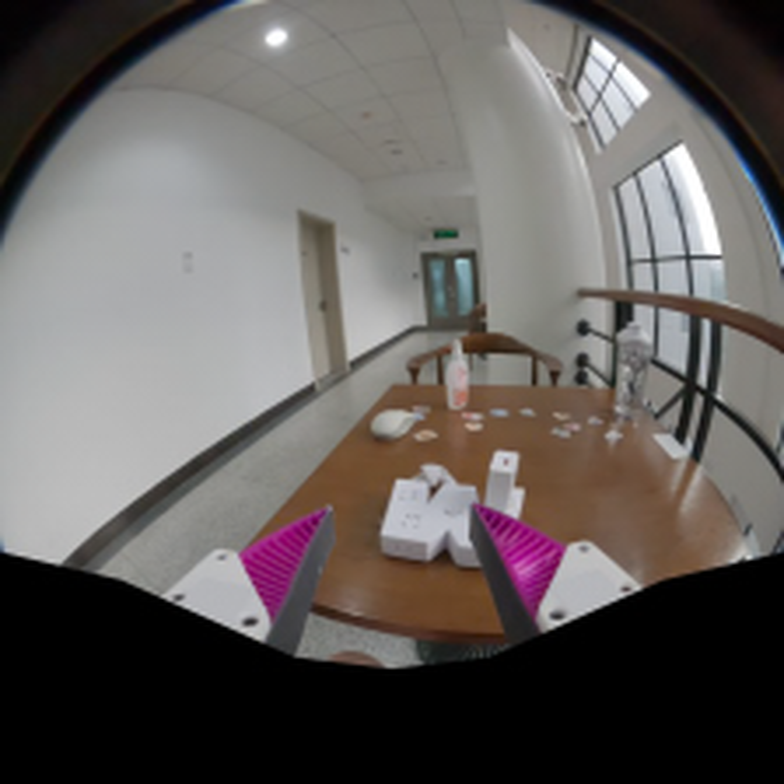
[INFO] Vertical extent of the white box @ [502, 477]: 8.6 centimetres
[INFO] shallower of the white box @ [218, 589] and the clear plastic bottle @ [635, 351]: The white box
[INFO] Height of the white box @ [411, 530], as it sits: 3.4 centimetres
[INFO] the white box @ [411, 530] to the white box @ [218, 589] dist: 24.8 centimetres
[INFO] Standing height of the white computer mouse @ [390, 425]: 4.0 centimetres
